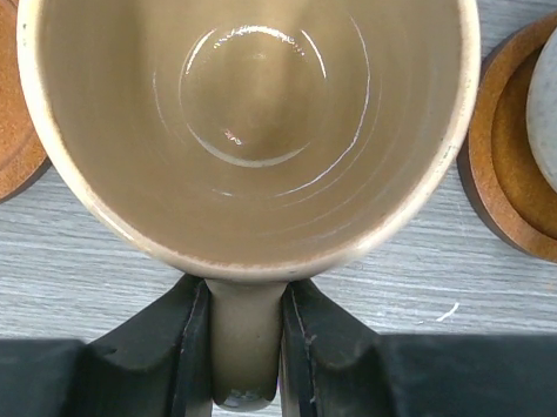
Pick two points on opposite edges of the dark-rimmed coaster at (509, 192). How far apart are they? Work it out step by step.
True span ≈ 8.9 cm
Opposite edges: (510, 37), (529, 253)
Apparent span = sqrt((529 - 510)^2 + (253 - 37)^2) = 217 px
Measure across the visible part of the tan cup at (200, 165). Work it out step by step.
True span ≈ 7.5 cm
Opposite edges: (55, 165), (449, 165)
Apparent span = 449 - 55 = 394 px
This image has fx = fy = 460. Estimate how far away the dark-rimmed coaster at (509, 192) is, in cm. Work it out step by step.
Distance from the camera = focal length * true span / apparent span = 460 * 8.9 / 217 = 18.9 cm
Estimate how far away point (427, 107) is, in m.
0.10
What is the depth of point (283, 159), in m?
0.15
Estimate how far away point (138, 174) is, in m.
0.11
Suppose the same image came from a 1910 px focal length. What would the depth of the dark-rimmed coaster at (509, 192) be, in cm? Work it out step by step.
Distance from the camera = focal length * true span / apparent span = 1910 * 8.9 / 217 = 78.3 cm
